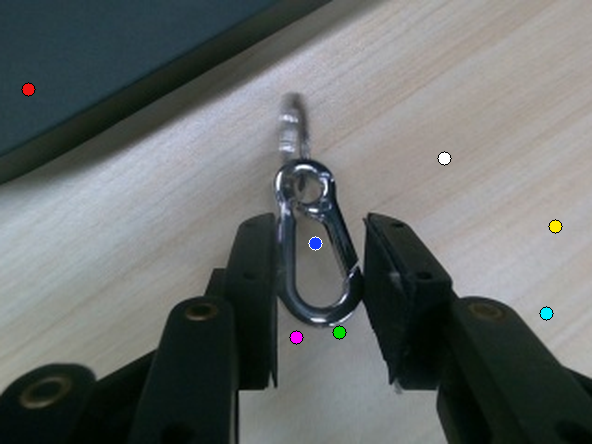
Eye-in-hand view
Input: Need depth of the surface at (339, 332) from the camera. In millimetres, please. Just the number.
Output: 136
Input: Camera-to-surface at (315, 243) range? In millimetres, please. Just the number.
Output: 116
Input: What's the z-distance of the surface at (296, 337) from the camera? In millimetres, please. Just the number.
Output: 133
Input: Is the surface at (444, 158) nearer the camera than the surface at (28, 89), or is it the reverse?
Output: surface at (28, 89)
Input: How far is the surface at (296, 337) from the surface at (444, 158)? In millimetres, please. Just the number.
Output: 79
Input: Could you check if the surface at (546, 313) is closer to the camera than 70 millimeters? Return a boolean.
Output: false
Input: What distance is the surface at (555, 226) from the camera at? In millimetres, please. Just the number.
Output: 150
